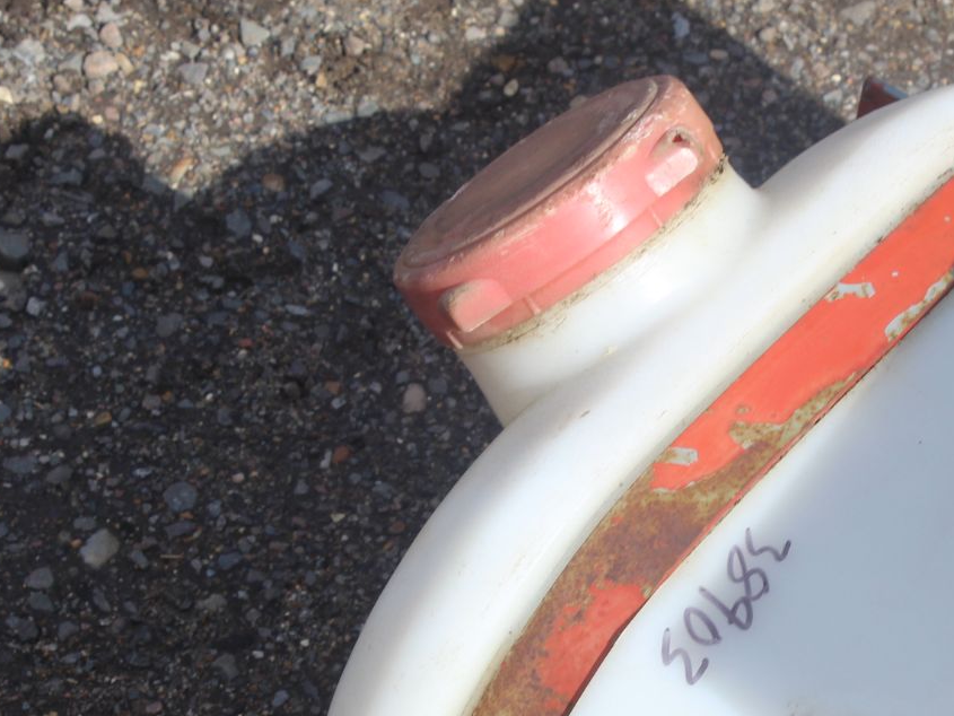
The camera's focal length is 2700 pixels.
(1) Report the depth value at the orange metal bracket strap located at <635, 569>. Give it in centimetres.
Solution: roughly 99.4 cm
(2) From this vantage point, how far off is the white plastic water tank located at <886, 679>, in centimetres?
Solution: roughly 98.5 cm
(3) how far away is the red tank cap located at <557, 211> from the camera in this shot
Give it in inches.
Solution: roughly 41.3 in
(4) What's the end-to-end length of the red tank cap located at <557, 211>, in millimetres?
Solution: roughly 139 mm
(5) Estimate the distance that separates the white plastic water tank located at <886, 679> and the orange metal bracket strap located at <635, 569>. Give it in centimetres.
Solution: roughly 10.1 cm
